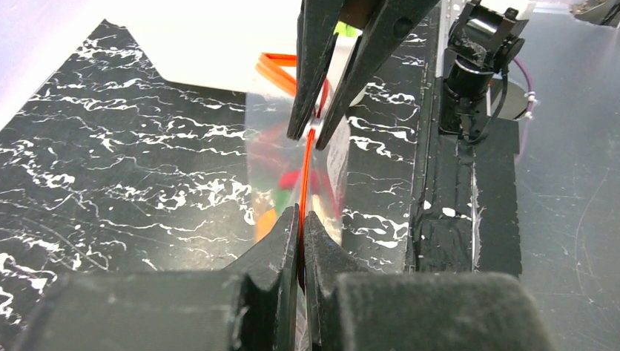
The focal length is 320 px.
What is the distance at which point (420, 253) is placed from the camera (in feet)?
1.295

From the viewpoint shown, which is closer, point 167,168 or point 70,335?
point 70,335

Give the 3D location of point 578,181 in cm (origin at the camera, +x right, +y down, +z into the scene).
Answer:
(36.4, 0.8, 43.3)

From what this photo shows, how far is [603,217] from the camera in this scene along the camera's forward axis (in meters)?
0.404

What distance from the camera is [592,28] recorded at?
23.48 inches

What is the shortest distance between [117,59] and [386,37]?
0.664 m

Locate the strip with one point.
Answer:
(305, 176)

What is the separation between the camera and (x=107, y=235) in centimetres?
42.7

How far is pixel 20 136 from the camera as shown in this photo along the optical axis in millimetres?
534

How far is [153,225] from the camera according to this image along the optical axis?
43.2 centimetres

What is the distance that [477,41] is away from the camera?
0.422 meters

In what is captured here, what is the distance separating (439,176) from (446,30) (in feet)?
1.116

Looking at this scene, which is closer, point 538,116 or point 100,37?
point 538,116

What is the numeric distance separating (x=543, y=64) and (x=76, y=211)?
2.571ft

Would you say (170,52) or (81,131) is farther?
(81,131)

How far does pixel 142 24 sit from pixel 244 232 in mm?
325

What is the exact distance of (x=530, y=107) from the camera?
502 mm

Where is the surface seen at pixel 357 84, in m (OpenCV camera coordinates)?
(0.023, -0.044, 0.158)
